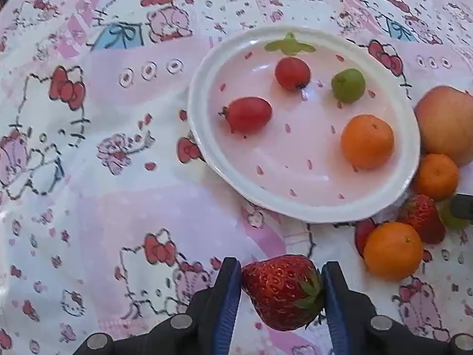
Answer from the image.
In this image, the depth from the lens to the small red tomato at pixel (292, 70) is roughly 231mm.
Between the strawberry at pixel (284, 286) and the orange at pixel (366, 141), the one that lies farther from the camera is the orange.
